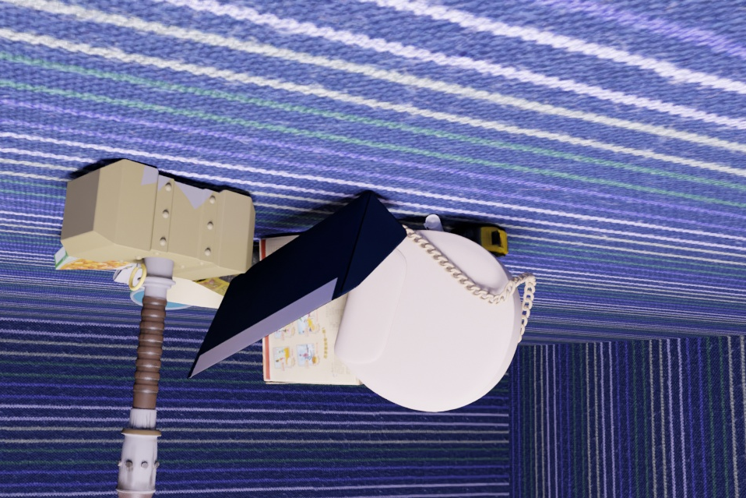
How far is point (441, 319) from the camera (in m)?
0.806
